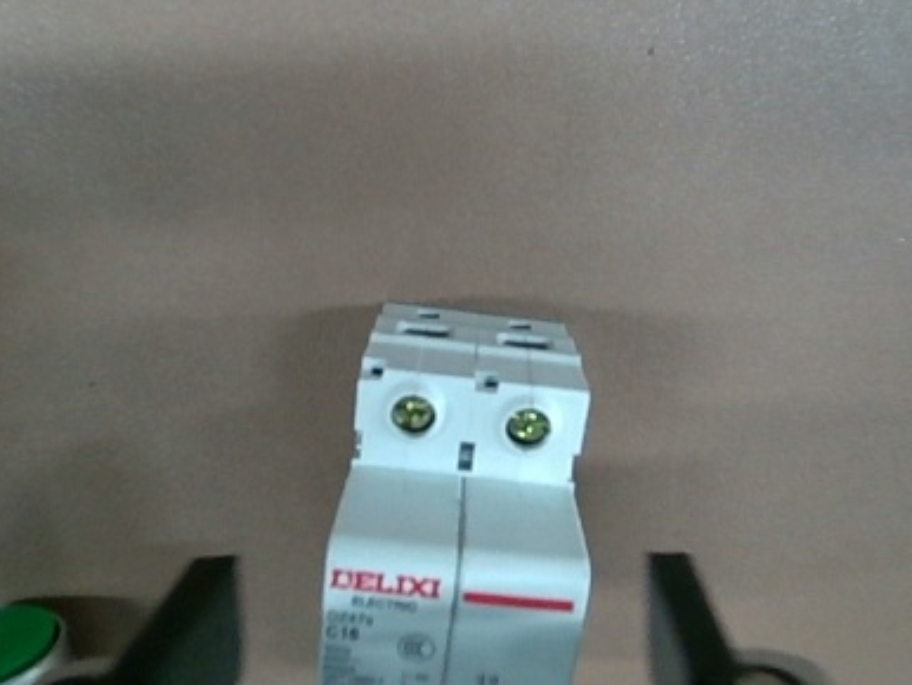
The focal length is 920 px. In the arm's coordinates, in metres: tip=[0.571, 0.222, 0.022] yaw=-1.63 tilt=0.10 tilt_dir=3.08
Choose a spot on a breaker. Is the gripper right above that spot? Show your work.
Breaker: pixel (457, 572)
Spot straight below the gripper: (441, 589)
Offset right in the image ≈ 0.005 m
Offset up in the image ≈ 0.024 m
Image right, in the arm's axes = (cos(yaw), sin(yaw)) = (cos(-1.63), sin(-1.63)) = (-0.059, -0.998)
Image up, in the arm's axes = (-sin(yaw), cos(yaw)) = (0.998, -0.059)
Move = offset right × image right + offset up × image up = 0.005 × (-0.059, -0.998) + 0.024 × (0.998, -0.059) = (0.024, -0.006) m
Target = tip + move = (0.571, 0.222) + (0.024, -0.006) = (0.595, 0.216) m
Distance to move = √(0.024² + (-0.006)²) = 0.025 m
Lined up (within 0.02 m)? 0.025 ≥ 0.02, so no
